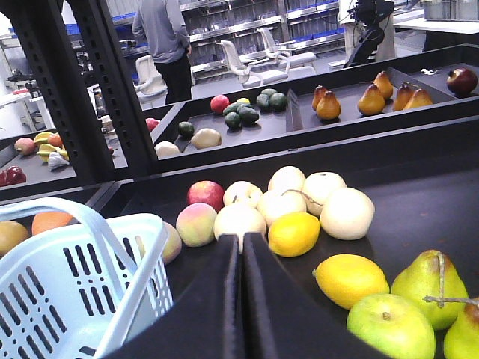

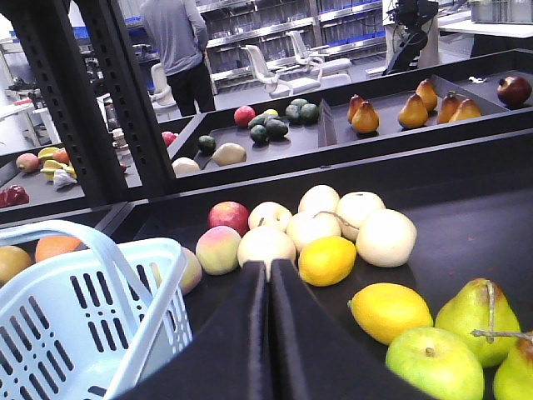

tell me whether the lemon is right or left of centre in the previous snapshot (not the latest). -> right
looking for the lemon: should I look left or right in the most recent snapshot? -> right
